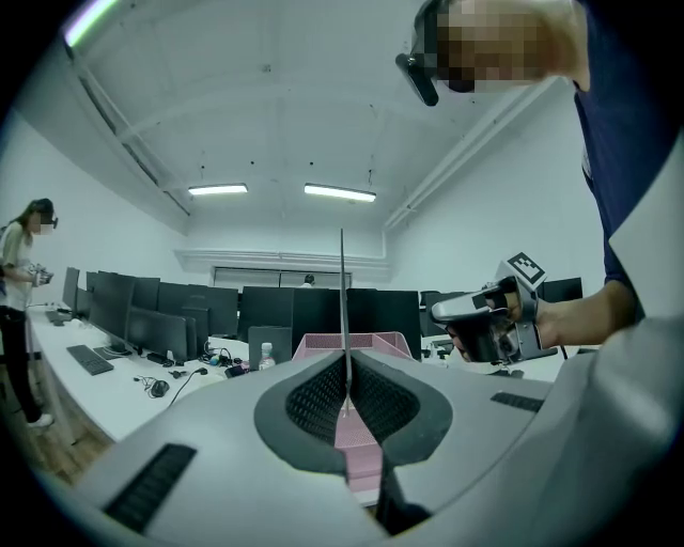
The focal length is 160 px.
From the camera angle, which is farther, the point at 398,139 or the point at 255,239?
the point at 255,239

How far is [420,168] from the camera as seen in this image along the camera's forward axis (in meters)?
2.37

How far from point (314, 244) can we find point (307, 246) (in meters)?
0.17

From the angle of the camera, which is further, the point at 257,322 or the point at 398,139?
the point at 398,139

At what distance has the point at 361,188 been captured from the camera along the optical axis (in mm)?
2975

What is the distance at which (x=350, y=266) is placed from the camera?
3580mm

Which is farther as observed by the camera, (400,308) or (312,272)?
(312,272)

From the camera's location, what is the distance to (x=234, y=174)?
2.38 m

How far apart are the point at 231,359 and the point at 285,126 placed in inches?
105.42

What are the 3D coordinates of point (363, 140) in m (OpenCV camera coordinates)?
(0.300, -1.939, 1.960)

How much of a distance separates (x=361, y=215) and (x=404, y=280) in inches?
72.14

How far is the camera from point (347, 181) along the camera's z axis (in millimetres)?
2795

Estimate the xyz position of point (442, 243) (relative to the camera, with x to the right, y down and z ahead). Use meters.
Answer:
(1.560, -0.468, 2.275)

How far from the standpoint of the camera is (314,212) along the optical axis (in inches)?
139.26

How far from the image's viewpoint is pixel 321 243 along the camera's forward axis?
3.49m

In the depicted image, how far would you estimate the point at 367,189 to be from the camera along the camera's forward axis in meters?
3.01

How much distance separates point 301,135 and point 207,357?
2.73 m
